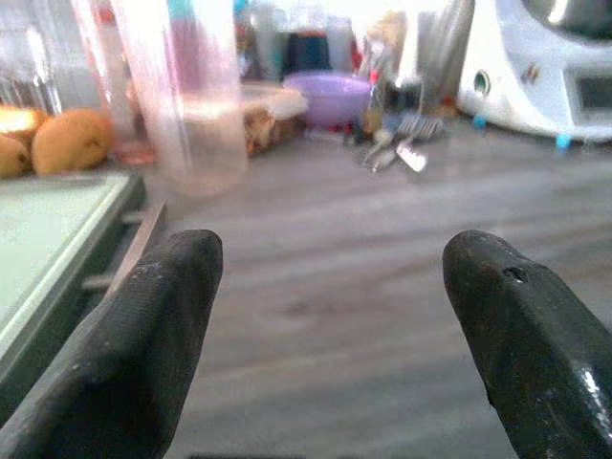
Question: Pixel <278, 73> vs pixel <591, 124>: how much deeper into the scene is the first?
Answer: 7.0 in

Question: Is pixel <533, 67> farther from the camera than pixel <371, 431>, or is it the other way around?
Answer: pixel <533, 67>

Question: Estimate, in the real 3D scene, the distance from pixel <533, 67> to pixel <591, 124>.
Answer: 4.0 in

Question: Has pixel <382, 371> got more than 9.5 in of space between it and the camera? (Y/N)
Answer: N

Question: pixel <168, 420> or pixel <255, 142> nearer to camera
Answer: pixel <168, 420>

